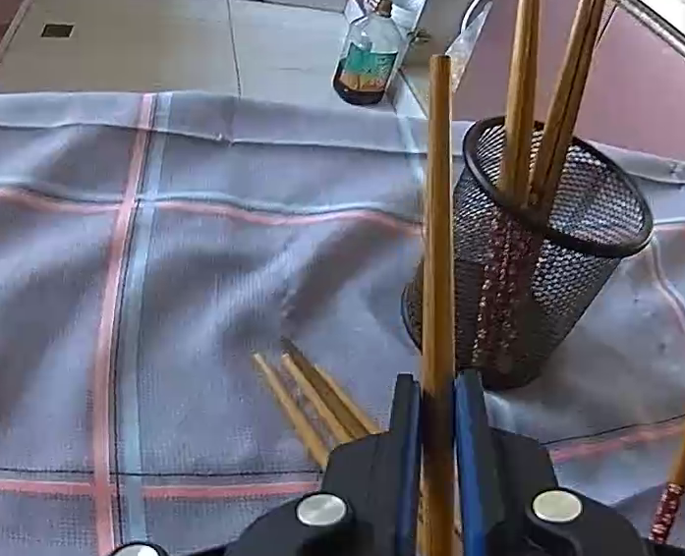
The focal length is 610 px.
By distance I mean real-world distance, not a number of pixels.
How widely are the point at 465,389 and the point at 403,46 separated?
1843mm

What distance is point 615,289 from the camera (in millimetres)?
348

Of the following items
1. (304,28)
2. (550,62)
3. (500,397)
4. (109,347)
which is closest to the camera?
(109,347)

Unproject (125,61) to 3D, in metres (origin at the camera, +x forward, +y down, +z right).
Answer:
(1.721, -0.655, -0.697)

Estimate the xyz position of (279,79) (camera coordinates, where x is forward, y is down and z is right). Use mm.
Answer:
(1862, -631, -213)

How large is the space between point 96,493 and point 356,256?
6.83 inches

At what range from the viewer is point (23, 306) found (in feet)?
0.770

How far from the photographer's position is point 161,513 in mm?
198

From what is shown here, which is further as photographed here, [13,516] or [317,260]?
[317,260]

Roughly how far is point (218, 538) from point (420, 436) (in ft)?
0.415

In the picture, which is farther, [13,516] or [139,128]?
[139,128]

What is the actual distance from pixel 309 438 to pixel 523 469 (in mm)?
152

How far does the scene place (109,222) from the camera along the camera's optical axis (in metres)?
0.281

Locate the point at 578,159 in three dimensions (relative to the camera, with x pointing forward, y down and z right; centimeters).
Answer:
(27.0, -5.6, 11.2)

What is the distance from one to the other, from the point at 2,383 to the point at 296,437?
0.394ft

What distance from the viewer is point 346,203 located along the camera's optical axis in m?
0.337

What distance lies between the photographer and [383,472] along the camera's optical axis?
93 millimetres

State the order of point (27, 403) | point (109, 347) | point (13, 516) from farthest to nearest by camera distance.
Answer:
point (109, 347), point (27, 403), point (13, 516)

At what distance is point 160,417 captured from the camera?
0.735 ft

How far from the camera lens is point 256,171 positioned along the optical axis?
1.113ft

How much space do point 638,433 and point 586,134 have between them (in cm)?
89.9

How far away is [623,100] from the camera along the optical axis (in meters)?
0.936

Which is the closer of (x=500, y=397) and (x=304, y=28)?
(x=500, y=397)
